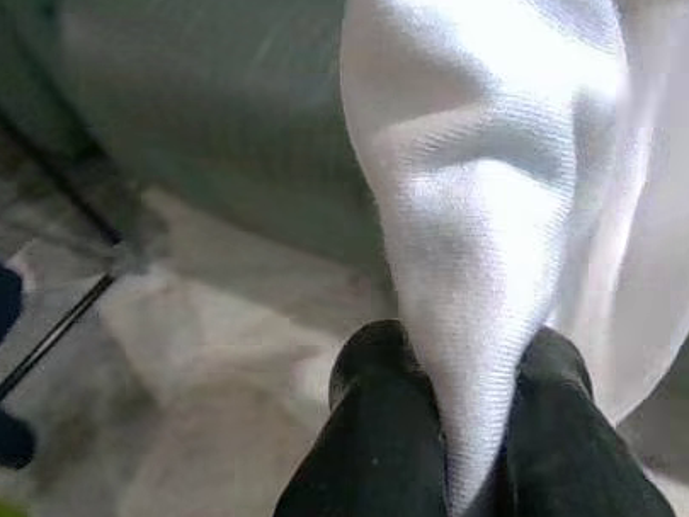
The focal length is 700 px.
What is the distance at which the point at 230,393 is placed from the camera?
36.92 inches

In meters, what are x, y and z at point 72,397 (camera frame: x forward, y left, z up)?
(0.974, 0.380, -0.195)

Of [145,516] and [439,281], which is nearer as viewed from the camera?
[439,281]

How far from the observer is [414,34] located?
0.071 meters

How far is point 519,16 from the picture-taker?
0.073 metres

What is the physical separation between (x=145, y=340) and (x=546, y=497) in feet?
3.323

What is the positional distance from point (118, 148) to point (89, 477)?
440 millimetres

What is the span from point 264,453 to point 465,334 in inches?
33.66

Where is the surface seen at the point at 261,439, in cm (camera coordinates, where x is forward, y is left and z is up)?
(88.8, 10.9, -23.7)

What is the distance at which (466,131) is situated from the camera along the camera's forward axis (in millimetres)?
69

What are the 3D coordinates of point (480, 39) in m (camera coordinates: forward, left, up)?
(0.070, -0.014, 0.022)

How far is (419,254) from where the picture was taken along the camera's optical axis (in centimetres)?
6.9

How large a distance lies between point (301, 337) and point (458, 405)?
0.924 meters

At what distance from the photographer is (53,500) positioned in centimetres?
88.4

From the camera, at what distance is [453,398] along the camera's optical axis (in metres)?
0.064

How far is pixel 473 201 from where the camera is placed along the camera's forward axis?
6.7 centimetres

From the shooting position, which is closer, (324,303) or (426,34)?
(426,34)

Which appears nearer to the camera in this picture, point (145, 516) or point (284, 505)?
point (284, 505)

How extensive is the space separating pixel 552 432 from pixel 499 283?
0.015 metres

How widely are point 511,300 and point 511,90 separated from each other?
0.021m

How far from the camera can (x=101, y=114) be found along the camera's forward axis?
3.016 feet
